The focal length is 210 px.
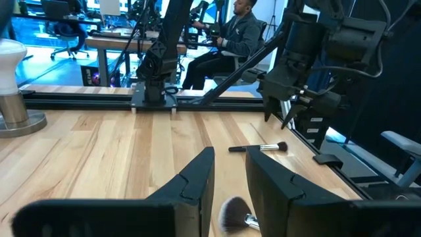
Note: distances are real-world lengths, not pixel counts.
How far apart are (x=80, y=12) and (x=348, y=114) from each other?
420.4cm

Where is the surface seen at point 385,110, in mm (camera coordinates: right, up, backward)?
(1618, 96, -1962)

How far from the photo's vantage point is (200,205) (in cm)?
6.0

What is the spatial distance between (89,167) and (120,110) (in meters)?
0.242

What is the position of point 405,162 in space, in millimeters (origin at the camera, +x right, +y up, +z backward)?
(1701, -366, -1853)

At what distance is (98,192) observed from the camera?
32.7cm

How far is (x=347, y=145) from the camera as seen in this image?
7.679ft

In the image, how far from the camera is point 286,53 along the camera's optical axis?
0.371 meters

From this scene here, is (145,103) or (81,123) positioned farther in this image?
(145,103)

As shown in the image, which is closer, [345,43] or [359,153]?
[345,43]

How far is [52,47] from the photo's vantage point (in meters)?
3.629

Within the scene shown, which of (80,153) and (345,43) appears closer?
(345,43)

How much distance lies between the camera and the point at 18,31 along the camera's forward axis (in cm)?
345.5

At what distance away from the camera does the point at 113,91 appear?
701 millimetres

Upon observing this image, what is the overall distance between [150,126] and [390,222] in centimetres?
52.5

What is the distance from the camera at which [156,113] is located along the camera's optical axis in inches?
23.58

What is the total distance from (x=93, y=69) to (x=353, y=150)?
2899 millimetres
